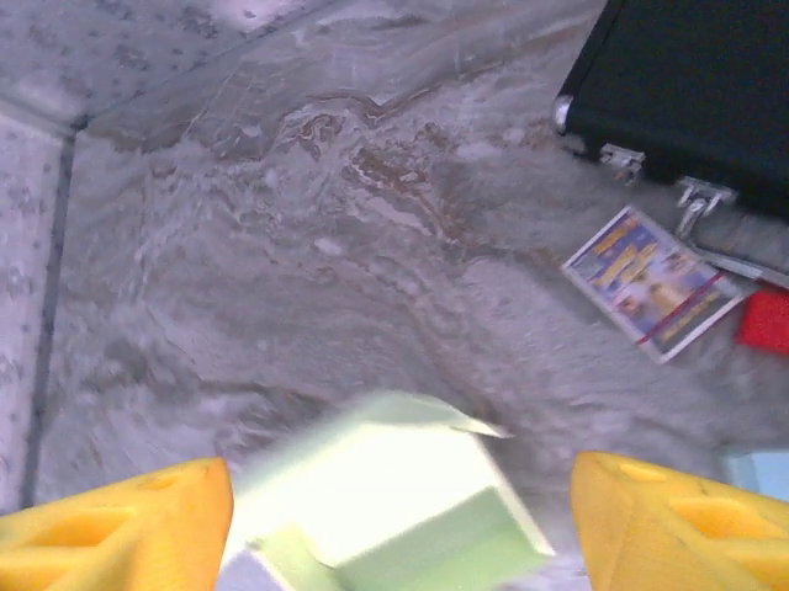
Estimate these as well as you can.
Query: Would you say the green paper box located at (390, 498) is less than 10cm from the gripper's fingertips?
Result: nope
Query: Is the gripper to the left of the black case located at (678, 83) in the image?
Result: yep
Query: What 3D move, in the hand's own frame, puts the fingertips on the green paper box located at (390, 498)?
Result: 0.5cm left, 20.3cm down and 17.7cm forward
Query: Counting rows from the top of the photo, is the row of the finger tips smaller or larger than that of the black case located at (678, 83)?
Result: larger
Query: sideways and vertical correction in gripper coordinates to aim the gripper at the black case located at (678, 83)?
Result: 16.1cm right and 6.6cm up
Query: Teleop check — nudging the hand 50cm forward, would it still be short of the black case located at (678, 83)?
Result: nope
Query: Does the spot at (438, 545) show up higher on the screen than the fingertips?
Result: nope
